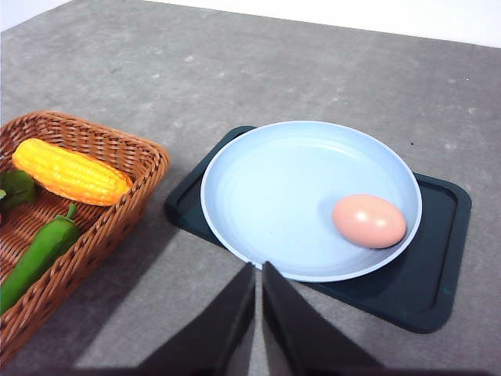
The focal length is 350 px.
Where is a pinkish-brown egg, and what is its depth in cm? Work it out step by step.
Pixel: (368, 220)
Edge pixels: (333, 221), (405, 221)
Span in pixels = 405 − 333 = 72 px
Actual span ≈ 5.7 cm
Depth = focal length × actual span / span in pixels = 350 × 5.7 / 72 = 27.7 cm
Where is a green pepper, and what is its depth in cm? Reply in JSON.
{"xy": [35, 254], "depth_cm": 27.3}
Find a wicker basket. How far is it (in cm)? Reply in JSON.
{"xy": [118, 157], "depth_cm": 35.6}
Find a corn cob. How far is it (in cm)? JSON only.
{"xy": [71, 171], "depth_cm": 32.5}
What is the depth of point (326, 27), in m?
0.643
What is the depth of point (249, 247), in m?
0.306
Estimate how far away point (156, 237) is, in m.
0.334
